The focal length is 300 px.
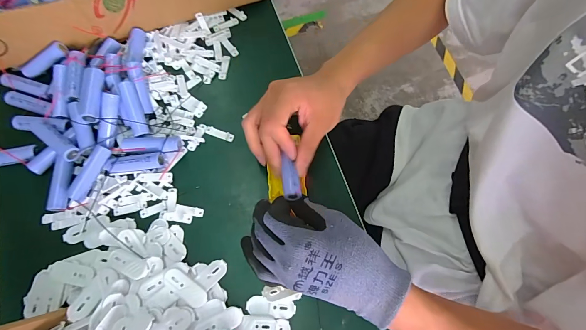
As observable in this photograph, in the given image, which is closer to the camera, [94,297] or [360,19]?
[94,297]

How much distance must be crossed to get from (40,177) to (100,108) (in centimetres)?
10.8

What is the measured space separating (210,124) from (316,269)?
227 mm

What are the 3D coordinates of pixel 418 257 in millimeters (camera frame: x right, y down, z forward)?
(173, 127, 414)

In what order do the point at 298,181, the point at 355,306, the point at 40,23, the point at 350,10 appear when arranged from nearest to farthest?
the point at 355,306 < the point at 298,181 < the point at 40,23 < the point at 350,10

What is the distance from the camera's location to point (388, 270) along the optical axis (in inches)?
10.22

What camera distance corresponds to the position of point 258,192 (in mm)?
351

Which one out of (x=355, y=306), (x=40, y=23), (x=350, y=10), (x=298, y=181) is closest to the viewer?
(x=355, y=306)

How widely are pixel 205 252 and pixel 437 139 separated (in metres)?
0.356

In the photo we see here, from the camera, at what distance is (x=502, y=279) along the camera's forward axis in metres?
0.335

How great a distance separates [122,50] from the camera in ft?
1.312

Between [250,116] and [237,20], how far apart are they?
19.6cm

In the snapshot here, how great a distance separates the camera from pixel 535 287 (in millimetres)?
356

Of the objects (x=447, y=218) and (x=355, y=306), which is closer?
(x=355, y=306)

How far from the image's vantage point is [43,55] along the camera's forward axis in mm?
367

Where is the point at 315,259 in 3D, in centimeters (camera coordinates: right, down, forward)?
(1.8, 7.8, 24.5)

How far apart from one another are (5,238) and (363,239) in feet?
1.275

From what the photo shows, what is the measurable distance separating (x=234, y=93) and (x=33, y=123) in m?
0.233

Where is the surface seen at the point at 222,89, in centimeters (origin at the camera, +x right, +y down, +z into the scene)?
(-9.5, -10.1, 39.9)

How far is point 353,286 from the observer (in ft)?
0.829

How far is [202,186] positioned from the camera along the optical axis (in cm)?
35.4

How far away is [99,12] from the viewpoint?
357mm

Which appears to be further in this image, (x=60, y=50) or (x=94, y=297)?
(x=60, y=50)
